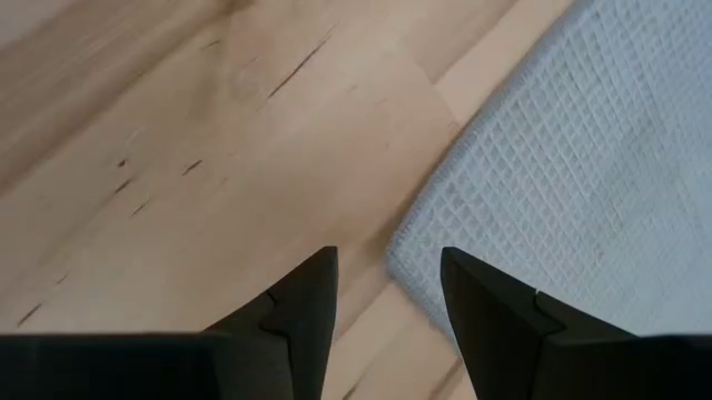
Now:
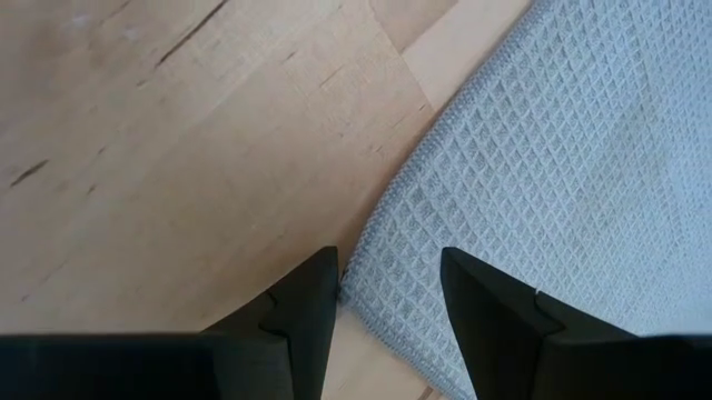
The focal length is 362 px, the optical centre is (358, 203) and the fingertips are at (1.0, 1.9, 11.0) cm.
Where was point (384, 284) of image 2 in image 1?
[423, 260]
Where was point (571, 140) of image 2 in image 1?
[582, 149]
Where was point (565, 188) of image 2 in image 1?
[579, 191]
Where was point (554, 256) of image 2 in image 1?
[572, 250]
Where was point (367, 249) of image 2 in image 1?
[409, 228]
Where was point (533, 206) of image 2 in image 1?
[549, 205]
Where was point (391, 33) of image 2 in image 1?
[427, 69]
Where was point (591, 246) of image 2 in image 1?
[607, 244]
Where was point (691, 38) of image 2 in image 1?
[696, 60]
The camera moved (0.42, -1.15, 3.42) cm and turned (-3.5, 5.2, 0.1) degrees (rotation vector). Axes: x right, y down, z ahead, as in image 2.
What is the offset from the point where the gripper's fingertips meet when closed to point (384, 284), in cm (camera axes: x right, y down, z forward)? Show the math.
In image 1: (423, 260)
Lens distortion: small
With the camera's turn undone = (423, 260) rotated by (3.5, -5.2, -0.1) degrees = (389, 237)
Disparity in y = 237 - 284 = -47 px
Pixels from centre = 237 - 203 = 34 px
Depth = (focal length * move down - pixels from centre * move ahead) / disparity = (362 * (-1.15) - 34 * 3.42) / (-47) = (-416.3 - 116.28) / (-47) = -532.58 / (-47) = 11.3 cm
Right of the camera = (x - centre x) * depth / focal length = (384 - 358) * 11.3 / 362 = 0.8 cm
Down from the camera = (y - centre y) * depth / focal length = (284 - 203) * 11.3 / 362 = 2.5 cm
Offset = (right, down, depth) - fingertips = (0.8, 2.5, 11.3) - (1.0, 1.9, 11.0) = (-0.2, 0.6, 0.3) cm
Between the fingers? yes
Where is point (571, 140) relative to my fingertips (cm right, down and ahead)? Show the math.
In image 1: (582, 149)
Lens distortion: small
With the camera's turn undone = (582, 149) rotated by (3.5, -5.2, -0.1) degrees = (541, 129)
Disparity in x = 541 - 571 = -30 px
Pixels from centre = 541 - 358 = 183 px
Depth = (focal length * move right - pixels from centre * move ahead) / disparity = (362 * 0.42 - 183 * 3.42) / (-30) = (152.04 - 625.86) / (-30) = -473.82 / (-30) = 15.8 cm
Right of the camera = (x - centre x) * depth / focal length = (571 - 358) * 15.8 / 362 = 9.3 cm
Down from the camera = (y - centre y) * depth / focal length = (140 - 203) * 15.8 / 362 = -2.7 cm
Offset = (right, down, depth) - fingertips = (9.3, -2.7, 15.8) - (1.0, 1.9, 11.0) = (8.3, -4.6, 4.8) cm
Between the fingers? no
